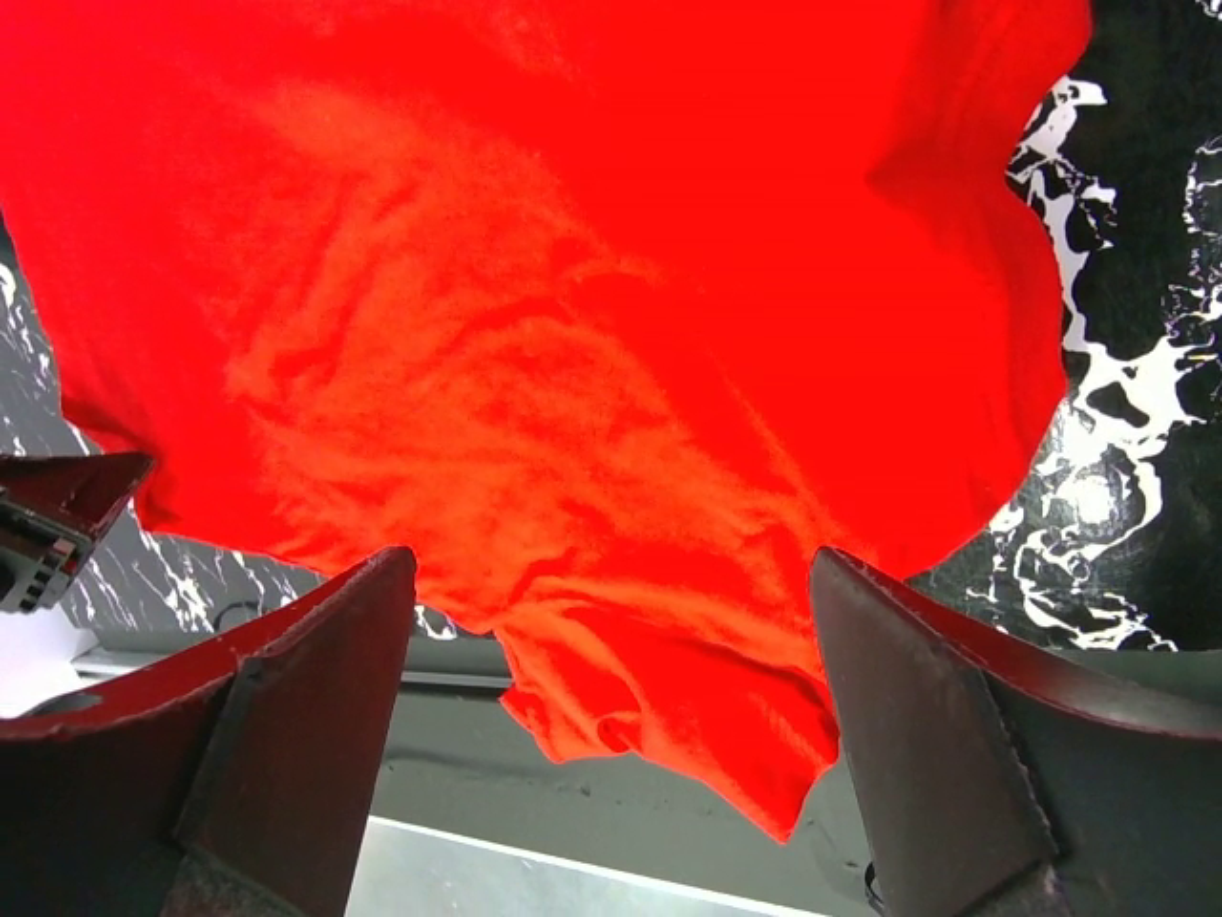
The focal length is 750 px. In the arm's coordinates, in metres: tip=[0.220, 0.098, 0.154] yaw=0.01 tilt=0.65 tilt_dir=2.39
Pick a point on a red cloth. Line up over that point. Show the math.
Red cloth: at (608, 304)
Spot straight below the gripper: (806, 375)
Gap right in the picture ≈ -0.077 m
Gap up in the picture ≈ 0.017 m
Picture right, in the arm's axes = (cos(yaw), sin(yaw)) = (cos(0.01), sin(0.01)) = (1.000, 0.010)
Picture up, in the arm's axes = (-sin(yaw), cos(yaw)) = (-0.010, 1.000)
Move = gap right × picture right + gap up × picture up = -0.077 × (1.000, 0.010) + 0.017 × (-0.010, 1.000) = (-0.077, 0.016) m
Target = tip + move = (0.220, 0.098) + (-0.077, 0.016) = (0.143, 0.114) m
Distance to move = √((-0.077)² + 0.016²) = 0.079 m
Already lined up (within 0.02 m)? 0.079 ≥ 0.02, so no
